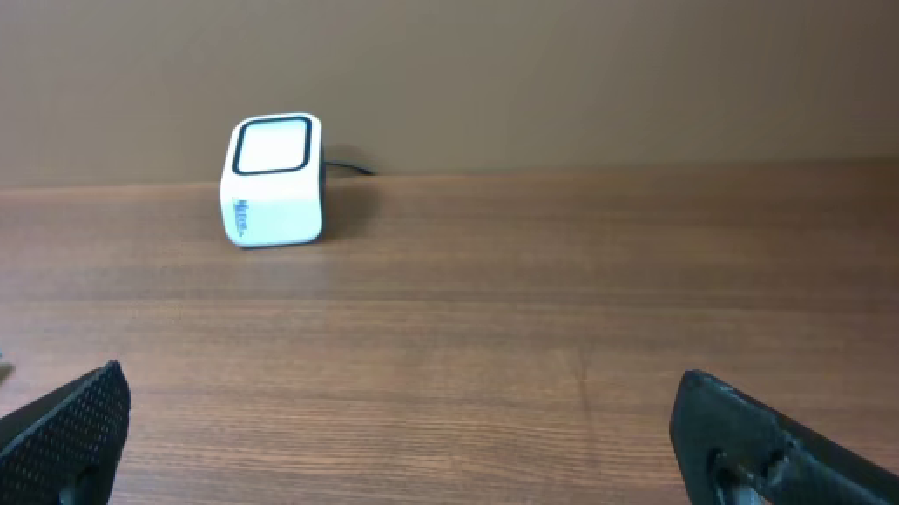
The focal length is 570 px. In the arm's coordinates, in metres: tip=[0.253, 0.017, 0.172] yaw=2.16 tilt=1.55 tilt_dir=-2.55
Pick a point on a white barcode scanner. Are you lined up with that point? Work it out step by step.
White barcode scanner: at (272, 180)
Spot straight below the gripper: below the image
Error right in the image ≈ -0.125 m
Error up in the image ≈ 0.388 m
Image right, in the arm's axes = (cos(yaw), sin(yaw)) = (cos(2.16), sin(2.16)) = (-0.556, 0.831)
Image up, in the arm's axes = (-sin(yaw), cos(yaw)) = (-0.831, -0.556)
Move = error right · image right + error up · image up = -0.125 · (-0.556, 0.831) + 0.388 · (-0.831, -0.556) = (-0.253, -0.320) m
Goal = tip + move = (0.253, 0.017) + (-0.253, -0.320) = (0.000, -0.303) m
Distance to move = √((-0.253)² + (-0.320)²) = 0.408 m
Lined up (within 0.02 m)? 0.408 ≥ 0.02, so no
